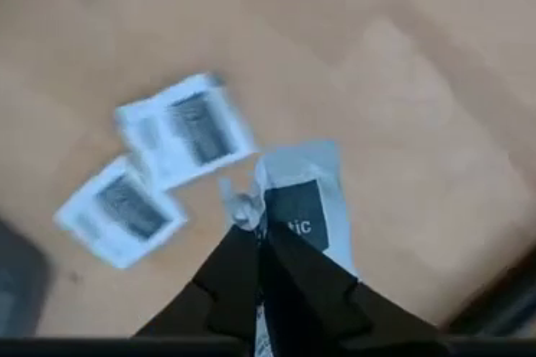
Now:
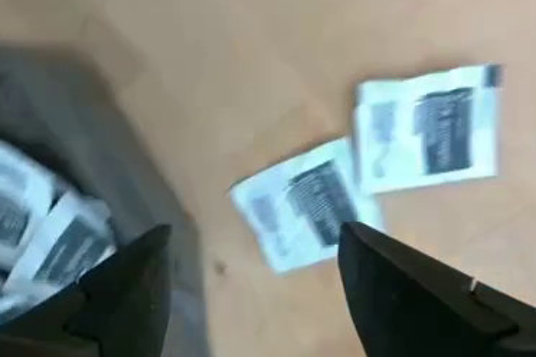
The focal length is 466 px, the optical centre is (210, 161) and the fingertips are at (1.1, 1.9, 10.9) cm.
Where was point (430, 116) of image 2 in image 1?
[180, 120]
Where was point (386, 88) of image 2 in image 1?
[139, 107]
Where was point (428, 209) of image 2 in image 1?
[216, 191]
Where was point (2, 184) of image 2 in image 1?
out of view
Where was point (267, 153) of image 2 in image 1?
[73, 178]
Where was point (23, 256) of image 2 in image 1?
out of view
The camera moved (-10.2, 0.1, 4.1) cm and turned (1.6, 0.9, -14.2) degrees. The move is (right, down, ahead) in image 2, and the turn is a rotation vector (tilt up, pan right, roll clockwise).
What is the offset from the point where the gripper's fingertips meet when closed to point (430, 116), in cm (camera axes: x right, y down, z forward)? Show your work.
Same point in image 1: (180, 120)
Lens distortion: small
Without the rotation = (180, 120) rotated by (-1.6, -0.9, 14.2) degrees = (182, 126)
Parallax in x = 182 − 430 = -248 px
Pixels from centre = 182 − 210 = -28 px
Depth = (focal length × move right − pixels from centre × move ahead) / parallax = (466 × (-10.2) − (-28) × 4.1) / (-248) = (-4753.2 − (-114.8)) / (-248) = -4638.4 / (-248) = 18.7 cm
Right of the camera = (x − centre x) × depth / focal length = (430 − 210) × 18.7 / 466 = 8.8 cm
Down from the camera = (y − centre y) × depth / focal length = (116 − 161) × 18.7 / 466 = -1.8 cm
Offset = (right, down, depth) − fingertips = (8.8, -1.8, 18.7) − (1.1, 1.9, 10.9) = (7.7, -3.7, 7.8) cm
If I closed now, would that point be between the fingertips? no
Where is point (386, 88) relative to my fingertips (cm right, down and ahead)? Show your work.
Same point in image 1: (139, 107)
Lens distortion: small
Without the rotation = (139, 107) rotated by (-1.6, -0.9, 14.2) degrees = (146, 103)
Parallax in x = 146 − 386 = -240 px
Pixels from centre = 146 − 210 = -64 px
Depth = (focal length × move right − pixels from centre × move ahead) / parallax = (466 × (-10.2) − (-64) × 4.1) / (-240) = (-4753.2 − (-262.4)) / (-240) = -4490.8 / (-240) = 18.7 cm
Right of the camera = (x − centre x) × depth / focal length = (386 − 210) × 18.7 / 466 = 7.1 cm
Down from the camera = (y − centre y) × depth / focal length = (88 − 161) × 18.7 / 466 = -2.9 cm
Offset = (right, down, depth) − fingertips = (7.1, -2.9, 18.7) − (1.1, 1.9, 10.9) = (6.0, -4.8, 7.8) cm
If I closed now, would that point be between the fingertips? no
